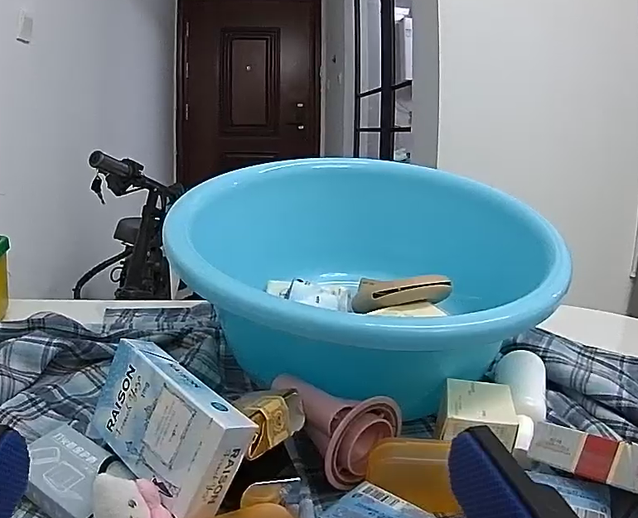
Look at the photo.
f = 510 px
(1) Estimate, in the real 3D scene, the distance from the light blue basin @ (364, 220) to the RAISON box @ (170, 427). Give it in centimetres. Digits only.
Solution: 34
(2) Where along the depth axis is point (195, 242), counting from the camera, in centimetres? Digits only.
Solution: 35
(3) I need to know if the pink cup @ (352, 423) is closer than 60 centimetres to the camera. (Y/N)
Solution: Y
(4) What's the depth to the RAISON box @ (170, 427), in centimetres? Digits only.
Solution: 22
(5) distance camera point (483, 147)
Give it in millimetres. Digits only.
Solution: 1641
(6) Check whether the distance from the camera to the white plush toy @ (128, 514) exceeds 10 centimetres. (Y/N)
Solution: Y
